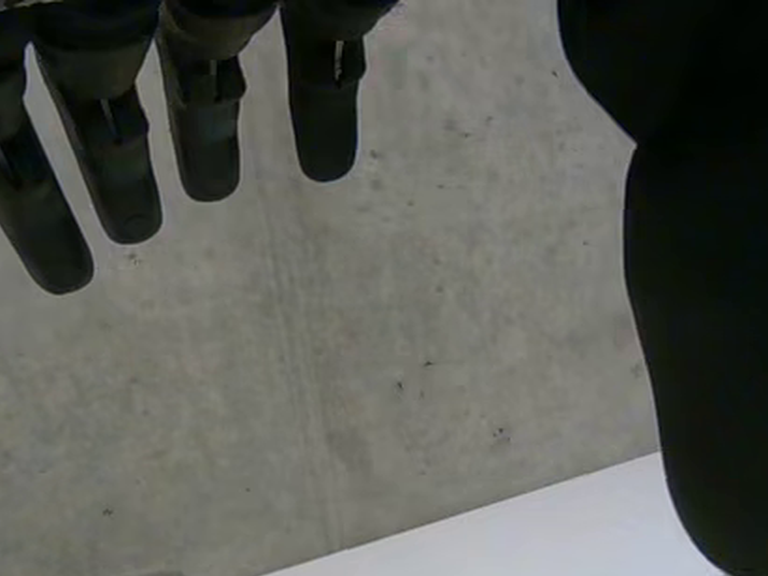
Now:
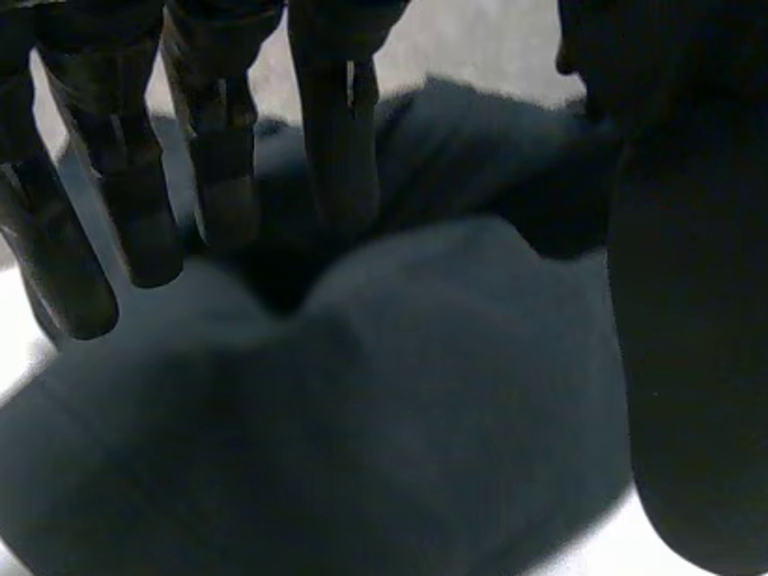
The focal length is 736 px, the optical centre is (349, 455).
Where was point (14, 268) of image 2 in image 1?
[420, 529]
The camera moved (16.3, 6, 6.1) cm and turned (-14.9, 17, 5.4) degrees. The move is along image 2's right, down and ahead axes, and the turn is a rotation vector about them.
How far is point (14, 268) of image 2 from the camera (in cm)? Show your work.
Match in image 1: (420, 529)
Lens distortion: small
Corrected for the turn = (420, 529) rotated by (14.9, -17, -5.4) degrees = (196, 338)
Disparity in x = 196 - 14 = 182 px
Pixels from centre = 196 - 349 = -153 px
Depth = (focal length · move right - pixels from centre · move ahead) / disparity = (736 · 16.3 - (-153) · 6.1) / 182 = (11996.8 - (-933.3)) / 182 = 12930.1 / 182 = 71.0 cm
